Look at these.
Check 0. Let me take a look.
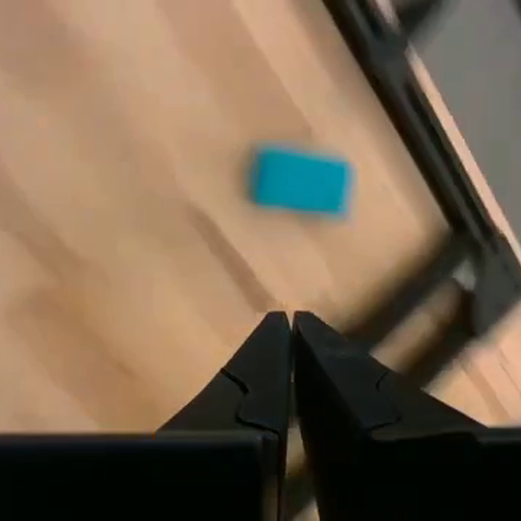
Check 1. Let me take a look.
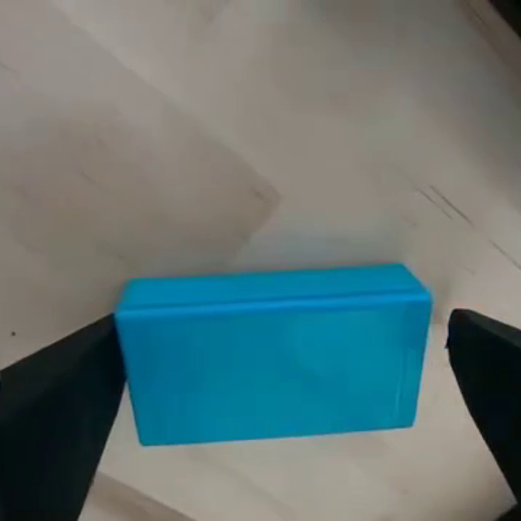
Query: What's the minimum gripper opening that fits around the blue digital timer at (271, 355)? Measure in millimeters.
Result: 38 millimetres
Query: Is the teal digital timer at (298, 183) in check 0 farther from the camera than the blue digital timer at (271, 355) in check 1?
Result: yes
